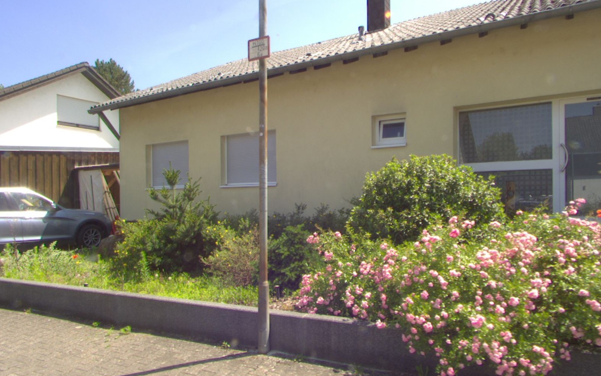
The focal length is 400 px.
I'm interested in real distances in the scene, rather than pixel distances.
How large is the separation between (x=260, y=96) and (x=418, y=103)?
447 centimetres

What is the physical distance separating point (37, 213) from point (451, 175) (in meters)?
9.52

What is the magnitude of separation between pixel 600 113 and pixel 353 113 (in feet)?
13.3

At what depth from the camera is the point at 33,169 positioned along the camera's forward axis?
12.7 meters

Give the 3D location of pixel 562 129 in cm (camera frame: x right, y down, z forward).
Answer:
(427, -92, 666)

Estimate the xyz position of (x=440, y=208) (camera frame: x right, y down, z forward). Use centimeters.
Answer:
(156, 22, 449)

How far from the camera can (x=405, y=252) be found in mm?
3934

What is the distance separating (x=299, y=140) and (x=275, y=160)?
88cm

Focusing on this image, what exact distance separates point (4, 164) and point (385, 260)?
12.6 meters

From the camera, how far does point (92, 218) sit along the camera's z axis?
10750 mm

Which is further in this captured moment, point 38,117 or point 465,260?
point 38,117

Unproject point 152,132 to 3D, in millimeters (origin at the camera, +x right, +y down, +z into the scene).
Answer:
(-4125, -1477, 11223)

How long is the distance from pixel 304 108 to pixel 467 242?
563cm

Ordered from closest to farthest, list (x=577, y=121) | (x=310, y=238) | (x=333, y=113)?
(x=310, y=238)
(x=577, y=121)
(x=333, y=113)

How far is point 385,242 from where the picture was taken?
4607 mm

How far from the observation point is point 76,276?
22.5 ft

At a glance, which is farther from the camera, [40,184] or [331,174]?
[40,184]

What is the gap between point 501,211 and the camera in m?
4.63

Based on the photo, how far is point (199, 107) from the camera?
10.3 m

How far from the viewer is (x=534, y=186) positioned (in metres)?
6.89

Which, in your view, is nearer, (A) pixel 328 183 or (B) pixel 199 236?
(B) pixel 199 236

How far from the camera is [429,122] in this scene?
7.40 meters

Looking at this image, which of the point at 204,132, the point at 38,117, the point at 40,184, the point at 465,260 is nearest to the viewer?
the point at 465,260
